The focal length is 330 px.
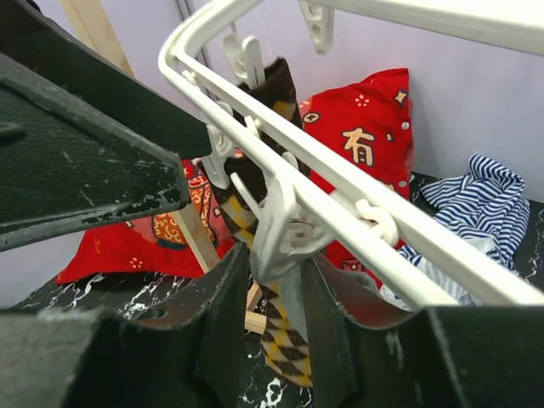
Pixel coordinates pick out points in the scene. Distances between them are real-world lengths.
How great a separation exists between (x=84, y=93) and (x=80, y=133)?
0.066 metres

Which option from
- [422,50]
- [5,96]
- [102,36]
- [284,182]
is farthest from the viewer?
[422,50]

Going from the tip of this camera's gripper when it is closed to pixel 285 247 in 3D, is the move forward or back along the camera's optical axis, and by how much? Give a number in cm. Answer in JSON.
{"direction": "back", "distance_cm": 3.3}

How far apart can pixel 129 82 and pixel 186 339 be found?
0.339 feet

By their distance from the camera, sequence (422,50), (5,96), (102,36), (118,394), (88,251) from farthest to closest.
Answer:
(88,251) > (422,50) > (102,36) > (5,96) > (118,394)

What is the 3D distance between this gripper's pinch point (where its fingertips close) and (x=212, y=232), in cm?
44.5

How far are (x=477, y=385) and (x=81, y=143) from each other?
0.259ft

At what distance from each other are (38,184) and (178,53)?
0.405 feet

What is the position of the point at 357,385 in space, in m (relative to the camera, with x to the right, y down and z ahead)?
(0.015, 0.032, 0.060)

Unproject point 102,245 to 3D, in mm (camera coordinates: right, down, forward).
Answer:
(-338, 73, 646)

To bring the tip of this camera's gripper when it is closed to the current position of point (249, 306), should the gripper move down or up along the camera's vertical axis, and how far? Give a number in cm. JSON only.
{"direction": "down", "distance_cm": 13.7}

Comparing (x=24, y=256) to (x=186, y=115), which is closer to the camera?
(x=186, y=115)

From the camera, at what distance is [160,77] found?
2.672 ft

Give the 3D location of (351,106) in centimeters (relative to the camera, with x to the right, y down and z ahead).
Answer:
(13.7, -18.2, 59.8)

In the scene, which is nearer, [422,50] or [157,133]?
[157,133]

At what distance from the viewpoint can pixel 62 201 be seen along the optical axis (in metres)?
0.075

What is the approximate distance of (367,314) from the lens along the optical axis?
0.072m

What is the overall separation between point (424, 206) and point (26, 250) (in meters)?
0.830

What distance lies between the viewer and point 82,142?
71 mm

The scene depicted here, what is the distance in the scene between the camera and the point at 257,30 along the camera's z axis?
729 millimetres

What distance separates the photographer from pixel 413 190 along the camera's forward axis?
680mm

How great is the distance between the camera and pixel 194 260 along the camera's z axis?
624 millimetres

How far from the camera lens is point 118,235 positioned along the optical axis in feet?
2.074

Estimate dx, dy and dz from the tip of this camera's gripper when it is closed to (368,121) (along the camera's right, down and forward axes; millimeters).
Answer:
(165, -171, 432)

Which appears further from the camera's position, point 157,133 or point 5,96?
point 157,133

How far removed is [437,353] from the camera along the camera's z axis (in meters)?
0.033

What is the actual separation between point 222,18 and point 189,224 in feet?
0.776
